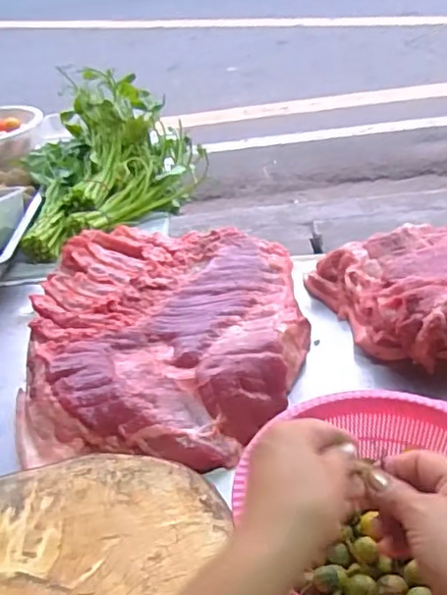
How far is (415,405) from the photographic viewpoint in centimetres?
52.7

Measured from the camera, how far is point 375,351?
0.69 metres

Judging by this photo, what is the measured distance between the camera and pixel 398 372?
0.69 metres

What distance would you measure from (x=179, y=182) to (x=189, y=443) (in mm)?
577

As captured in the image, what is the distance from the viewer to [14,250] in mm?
902

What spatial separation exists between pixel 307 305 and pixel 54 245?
40.8cm

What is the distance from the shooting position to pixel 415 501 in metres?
0.37

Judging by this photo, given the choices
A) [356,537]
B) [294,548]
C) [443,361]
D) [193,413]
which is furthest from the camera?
[443,361]

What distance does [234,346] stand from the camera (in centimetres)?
65.6

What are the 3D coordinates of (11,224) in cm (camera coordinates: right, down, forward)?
(-33.2, -11.4, 92.3)

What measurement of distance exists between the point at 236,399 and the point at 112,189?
520 millimetres

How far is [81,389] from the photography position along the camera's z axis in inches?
24.11

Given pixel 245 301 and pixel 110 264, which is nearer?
pixel 245 301

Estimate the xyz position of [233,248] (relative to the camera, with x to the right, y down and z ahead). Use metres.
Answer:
(0.013, -0.064, 0.793)

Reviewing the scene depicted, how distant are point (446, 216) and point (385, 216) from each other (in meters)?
0.23

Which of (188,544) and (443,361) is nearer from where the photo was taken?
(188,544)

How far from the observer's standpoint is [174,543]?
1.399 feet

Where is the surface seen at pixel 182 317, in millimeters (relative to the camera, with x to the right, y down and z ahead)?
(-50, 25, 705)

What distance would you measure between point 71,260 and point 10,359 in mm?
157

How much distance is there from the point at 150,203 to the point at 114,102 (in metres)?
0.19

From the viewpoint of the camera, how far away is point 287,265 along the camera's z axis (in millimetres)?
795

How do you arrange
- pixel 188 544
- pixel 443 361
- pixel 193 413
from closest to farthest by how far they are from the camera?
pixel 188 544 → pixel 193 413 → pixel 443 361

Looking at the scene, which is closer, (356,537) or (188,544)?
(188,544)
